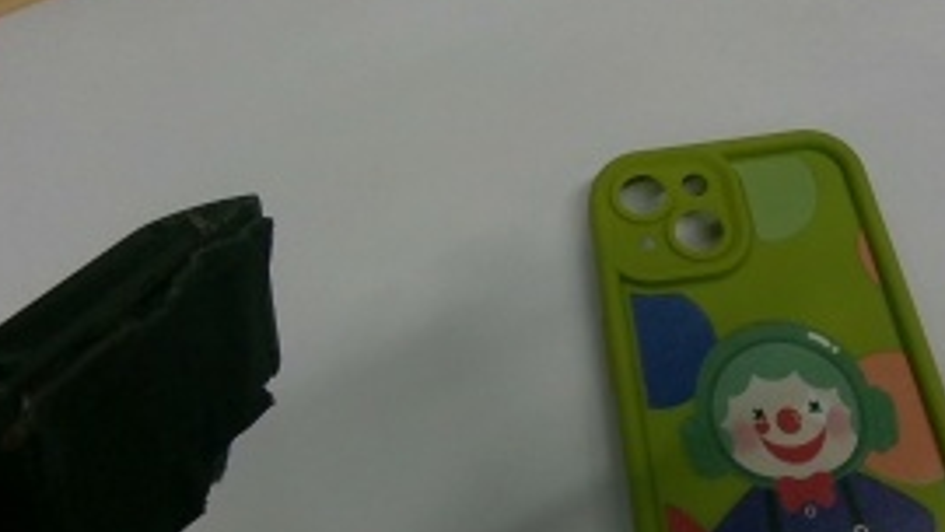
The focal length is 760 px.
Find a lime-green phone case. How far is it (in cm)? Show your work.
Location: (810, 516)
Edges: (622, 414), (934, 367)
Size in the image = sqrt((934 - 622)^2 + (414 - 367)^2) = 316 px
Real size ≈ 7.4 cm
Distance = focal length * real size / size in the image = 760 * 7.4 / 316 = 17.8 cm
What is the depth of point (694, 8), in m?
0.25
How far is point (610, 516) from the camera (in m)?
0.18
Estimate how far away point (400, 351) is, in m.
0.20
